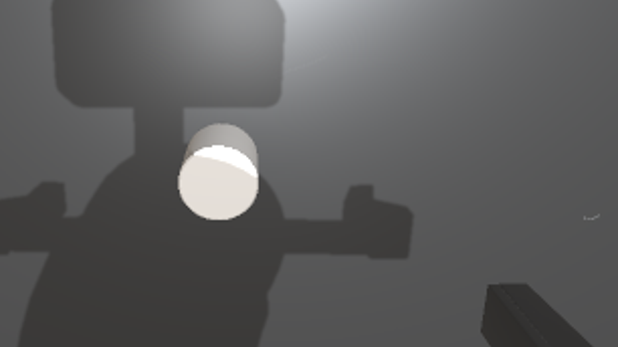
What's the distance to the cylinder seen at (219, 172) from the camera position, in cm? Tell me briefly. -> 17.2 centimetres or so.
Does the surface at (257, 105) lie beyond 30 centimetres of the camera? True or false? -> False
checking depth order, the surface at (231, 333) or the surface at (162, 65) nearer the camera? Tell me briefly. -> the surface at (162, 65)
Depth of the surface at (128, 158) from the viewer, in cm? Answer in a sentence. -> It's about 19.3 centimetres away.
